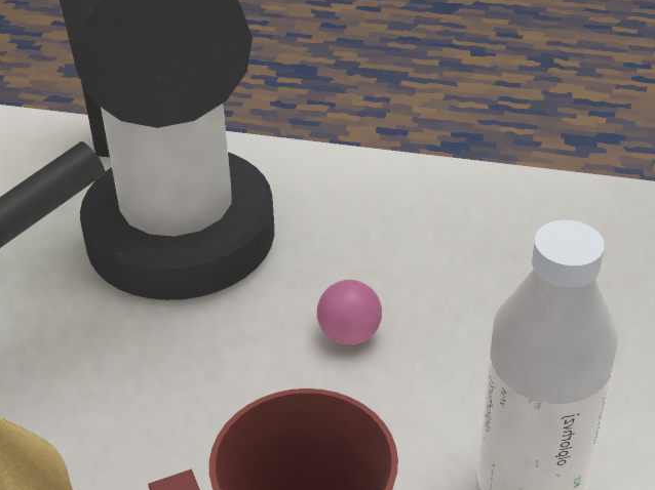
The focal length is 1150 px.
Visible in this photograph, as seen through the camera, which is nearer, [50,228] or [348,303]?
[348,303]

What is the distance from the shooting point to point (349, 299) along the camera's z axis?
0.68m

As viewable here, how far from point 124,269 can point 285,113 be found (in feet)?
5.23

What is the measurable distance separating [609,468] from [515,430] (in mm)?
112

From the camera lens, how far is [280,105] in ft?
7.59

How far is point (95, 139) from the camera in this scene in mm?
840

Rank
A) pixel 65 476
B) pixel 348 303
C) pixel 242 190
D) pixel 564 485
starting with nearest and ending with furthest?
1. pixel 65 476
2. pixel 564 485
3. pixel 348 303
4. pixel 242 190

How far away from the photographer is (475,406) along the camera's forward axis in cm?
66.6

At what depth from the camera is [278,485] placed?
0.59 m

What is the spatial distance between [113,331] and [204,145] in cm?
13.1

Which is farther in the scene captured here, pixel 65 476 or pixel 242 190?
pixel 242 190

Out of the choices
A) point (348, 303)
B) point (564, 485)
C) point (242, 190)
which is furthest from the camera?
point (242, 190)

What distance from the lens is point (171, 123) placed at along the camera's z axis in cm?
65.5

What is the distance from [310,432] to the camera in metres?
0.58

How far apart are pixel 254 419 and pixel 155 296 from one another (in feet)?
0.62

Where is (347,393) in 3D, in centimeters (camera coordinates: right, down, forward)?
(1.2, 8.7, 67.6)

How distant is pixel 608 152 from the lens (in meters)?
2.18

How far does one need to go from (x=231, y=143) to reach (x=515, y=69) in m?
1.63

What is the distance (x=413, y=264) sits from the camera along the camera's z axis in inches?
29.80

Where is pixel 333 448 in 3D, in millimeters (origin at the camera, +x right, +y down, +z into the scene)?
(3, 103, 583)

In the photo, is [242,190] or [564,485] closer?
[564,485]

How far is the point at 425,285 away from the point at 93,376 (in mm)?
217

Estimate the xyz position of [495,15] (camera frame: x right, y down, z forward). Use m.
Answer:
(0.376, -0.513, 2.555)
